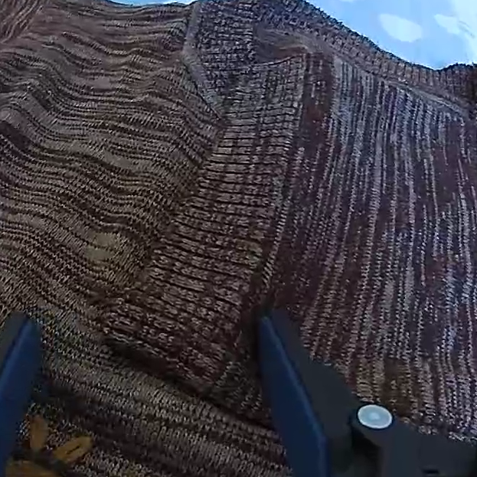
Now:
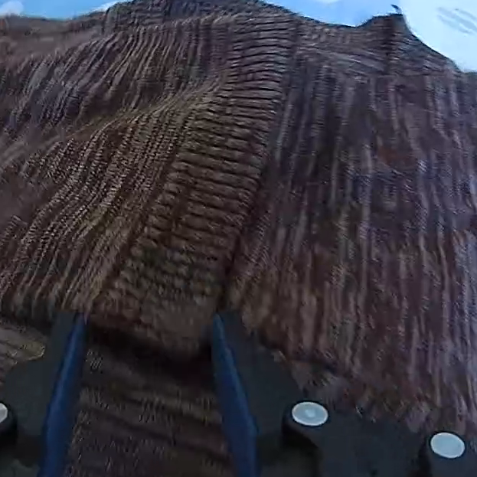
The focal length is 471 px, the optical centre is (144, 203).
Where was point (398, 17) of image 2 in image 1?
out of view
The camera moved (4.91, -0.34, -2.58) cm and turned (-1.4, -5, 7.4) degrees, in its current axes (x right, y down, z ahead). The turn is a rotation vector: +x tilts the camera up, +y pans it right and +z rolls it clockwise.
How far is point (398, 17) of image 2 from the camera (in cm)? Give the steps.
In image 1: out of view, so can't triangulate
Depth ≈ 19.2 cm
